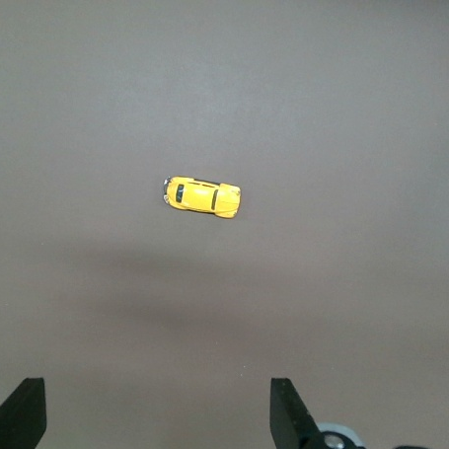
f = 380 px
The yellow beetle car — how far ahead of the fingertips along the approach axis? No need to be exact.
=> 15 in
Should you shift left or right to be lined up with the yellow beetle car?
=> right
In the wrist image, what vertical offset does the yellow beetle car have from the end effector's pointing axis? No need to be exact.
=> 4 in up
